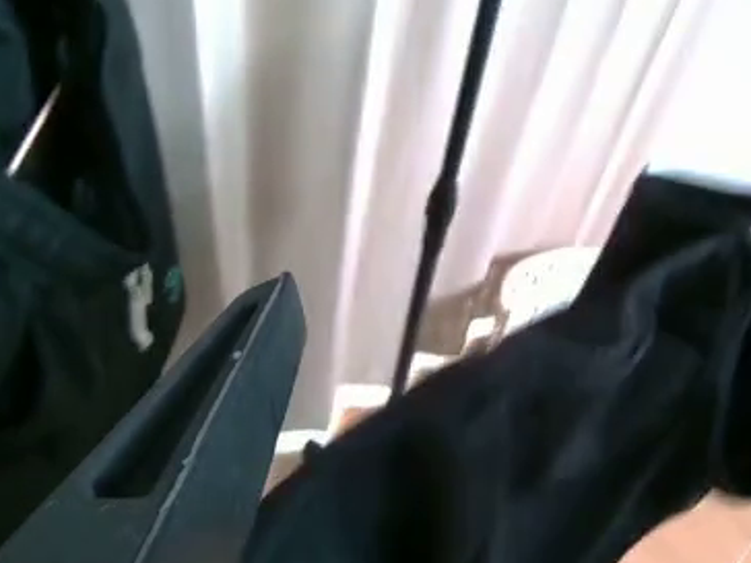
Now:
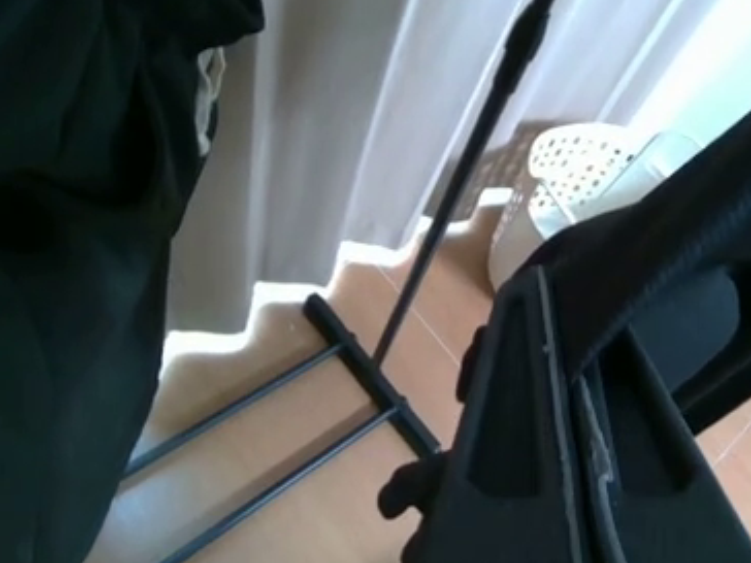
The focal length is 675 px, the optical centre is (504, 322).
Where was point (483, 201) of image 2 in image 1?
[472, 333]
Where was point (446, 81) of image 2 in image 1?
[412, 234]
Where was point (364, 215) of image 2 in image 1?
[356, 360]
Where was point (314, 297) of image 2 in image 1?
[311, 444]
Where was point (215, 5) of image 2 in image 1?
[98, 256]
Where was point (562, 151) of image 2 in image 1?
[538, 279]
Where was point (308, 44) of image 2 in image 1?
[273, 224]
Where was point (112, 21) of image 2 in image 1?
[4, 289]
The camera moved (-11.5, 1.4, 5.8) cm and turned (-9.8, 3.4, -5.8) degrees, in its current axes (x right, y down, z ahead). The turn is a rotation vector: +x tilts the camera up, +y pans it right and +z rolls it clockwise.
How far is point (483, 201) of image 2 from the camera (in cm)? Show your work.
Same point in image 1: (472, 333)
Lens distortion: small
With the camera's turn undone = (472, 333) rotated by (9.8, -3.4, 5.8) degrees = (436, 211)
Shift in x = 436 − 483 = -47 px
Pixels from centre = 436 − 504 = -68 px
Depth = (focal length × move right − pixels from centre × move ahead) / shift = (675 × (-11.5) − (-68) × 5.8) / (-47) = (-7762.5 − (-394.4)) / (-47) = -7368.1 / (-47) = 156.8 cm
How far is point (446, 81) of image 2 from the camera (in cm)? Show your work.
Same point in image 1: (412, 234)
Lens distortion: small
With the camera's turn undone = (412, 234) rotated by (9.8, -3.4, 5.8) degrees = (382, 100)
Shift in x = 382 − 446 = -64 px
Pixels from centre = 382 − 504 = -122 px
Depth = (focal length × move right − pixels from centre × move ahead) / shift = (675 × (-11.5) − (-122) × 5.8) / (-64) = (-7762.5 − (-707.6)) / (-64) = -7054.9 / (-64) = 110.2 cm
